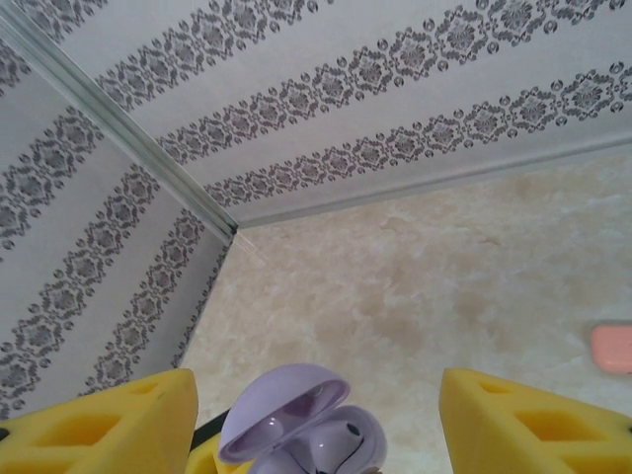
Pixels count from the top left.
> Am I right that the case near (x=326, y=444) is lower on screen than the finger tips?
Yes.
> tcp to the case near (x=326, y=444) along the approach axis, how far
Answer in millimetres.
9 millimeters.
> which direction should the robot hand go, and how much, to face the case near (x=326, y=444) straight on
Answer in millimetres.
2 millimeters right, 33 millimeters down.
